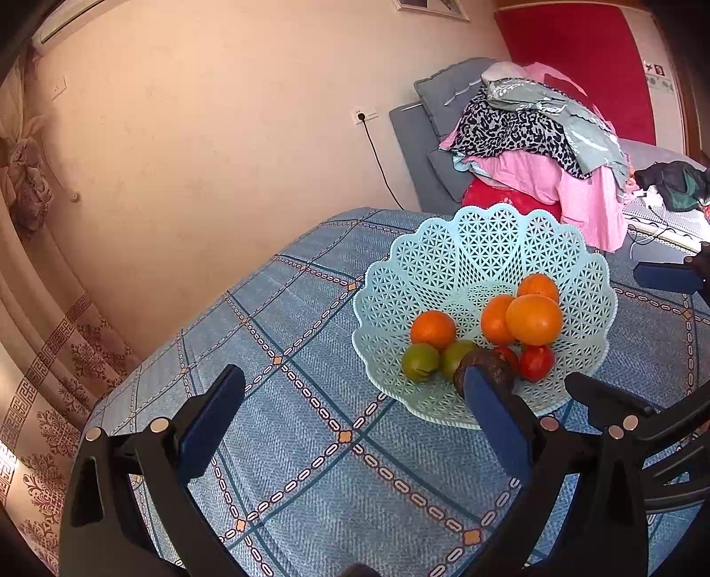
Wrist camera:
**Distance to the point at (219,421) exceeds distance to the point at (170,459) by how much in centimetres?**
approximately 2.9 cm

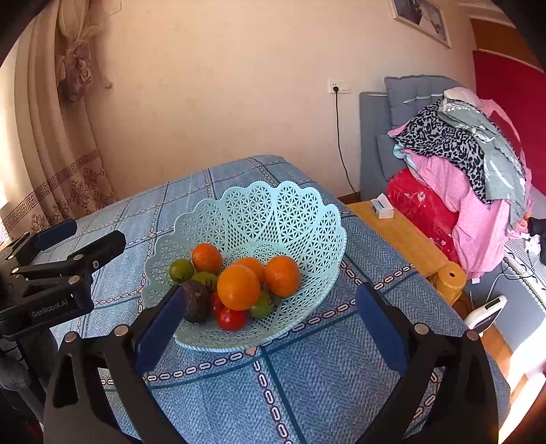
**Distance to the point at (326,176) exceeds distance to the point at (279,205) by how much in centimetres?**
approximately 118.1 cm

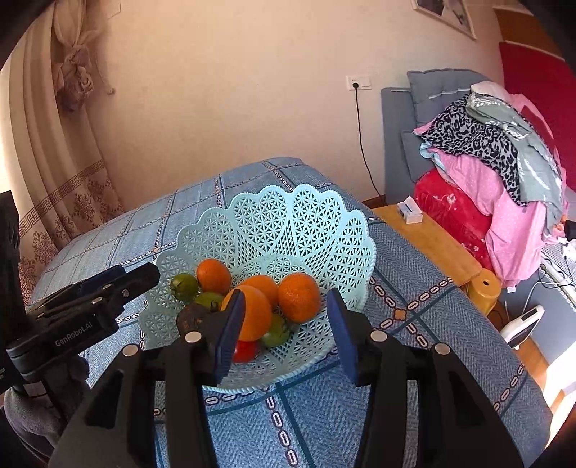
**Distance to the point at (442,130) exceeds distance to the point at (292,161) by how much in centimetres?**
approximately 44.6 cm

